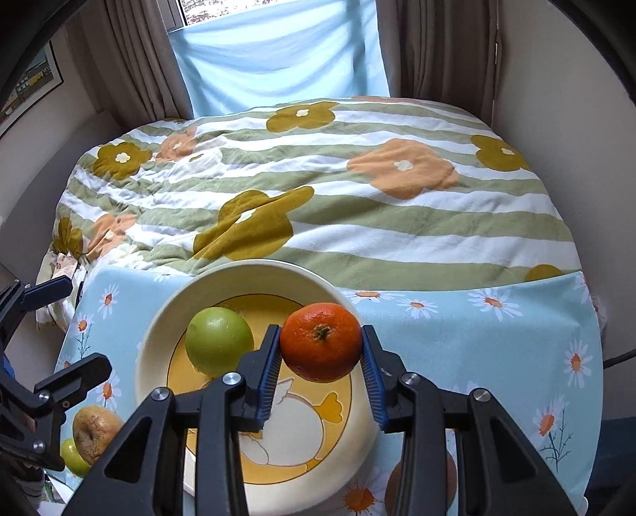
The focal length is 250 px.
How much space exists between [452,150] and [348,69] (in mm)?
812

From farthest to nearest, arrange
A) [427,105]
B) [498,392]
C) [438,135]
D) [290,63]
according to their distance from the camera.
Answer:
[290,63]
[427,105]
[438,135]
[498,392]

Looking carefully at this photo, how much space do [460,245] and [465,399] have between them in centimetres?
43.2

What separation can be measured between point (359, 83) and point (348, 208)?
1030 millimetres

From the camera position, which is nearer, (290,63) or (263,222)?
(263,222)

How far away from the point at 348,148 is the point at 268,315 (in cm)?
60.2

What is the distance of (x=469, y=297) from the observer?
0.690ft

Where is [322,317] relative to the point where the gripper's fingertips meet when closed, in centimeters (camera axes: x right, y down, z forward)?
(0.0, -1.6, -2.2)

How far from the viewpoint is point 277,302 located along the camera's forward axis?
205 mm

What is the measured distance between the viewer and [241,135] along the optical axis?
0.758m

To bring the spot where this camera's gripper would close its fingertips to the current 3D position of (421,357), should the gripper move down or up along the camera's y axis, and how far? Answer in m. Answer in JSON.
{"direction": "down", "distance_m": 0.031}

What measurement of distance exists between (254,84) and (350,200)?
110.3 centimetres

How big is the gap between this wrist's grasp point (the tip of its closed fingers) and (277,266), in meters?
0.081

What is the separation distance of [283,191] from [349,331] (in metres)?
0.535

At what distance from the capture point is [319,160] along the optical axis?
2.036 feet

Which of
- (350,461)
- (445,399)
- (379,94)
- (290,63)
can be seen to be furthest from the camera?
(379,94)

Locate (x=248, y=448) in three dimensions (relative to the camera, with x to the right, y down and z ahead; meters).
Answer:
(-0.053, 0.135, 0.144)

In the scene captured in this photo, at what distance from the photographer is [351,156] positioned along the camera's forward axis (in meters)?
0.620

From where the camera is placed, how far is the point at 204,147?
781 millimetres

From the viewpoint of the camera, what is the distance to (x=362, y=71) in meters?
0.946

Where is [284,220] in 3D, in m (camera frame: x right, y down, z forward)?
(-0.070, -0.104, 0.493)

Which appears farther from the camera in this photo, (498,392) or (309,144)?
(309,144)

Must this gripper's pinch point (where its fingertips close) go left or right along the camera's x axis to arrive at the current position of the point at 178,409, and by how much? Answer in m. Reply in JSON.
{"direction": "left", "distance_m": 0.050}

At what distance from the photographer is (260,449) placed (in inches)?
5.63

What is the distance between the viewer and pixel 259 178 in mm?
623

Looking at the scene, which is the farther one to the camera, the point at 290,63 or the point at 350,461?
the point at 290,63

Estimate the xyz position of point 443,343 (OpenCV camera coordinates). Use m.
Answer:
(0.101, 0.058, 0.174)
